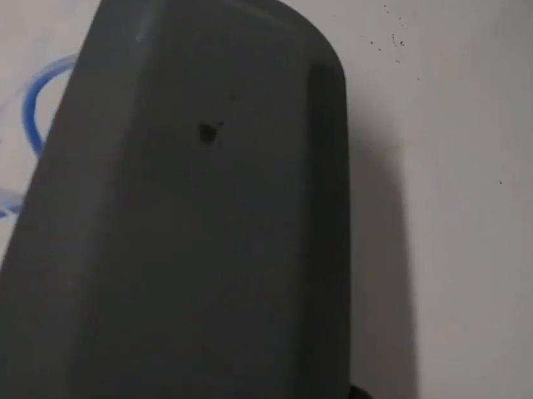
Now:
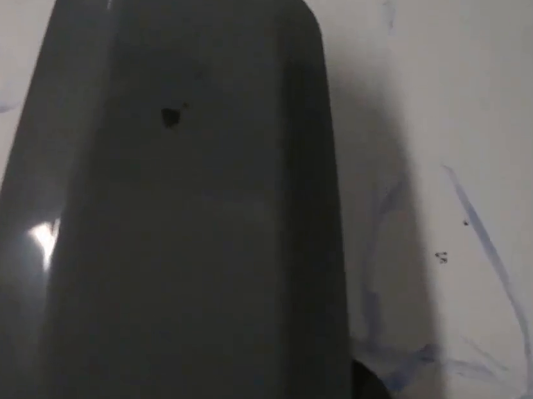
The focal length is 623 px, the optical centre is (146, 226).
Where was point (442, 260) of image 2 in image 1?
hidden
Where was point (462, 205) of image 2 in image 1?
hidden
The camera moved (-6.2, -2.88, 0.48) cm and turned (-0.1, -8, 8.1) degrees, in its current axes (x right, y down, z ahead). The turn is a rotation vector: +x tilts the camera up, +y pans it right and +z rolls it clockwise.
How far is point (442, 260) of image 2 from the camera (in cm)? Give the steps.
Same point in image 1: hidden, so can't triangulate
Depth by eye ≈ 13.6 cm
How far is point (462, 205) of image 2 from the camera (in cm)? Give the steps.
Same point in image 1: hidden, so can't triangulate
Depth by eye ≈ 14.5 cm
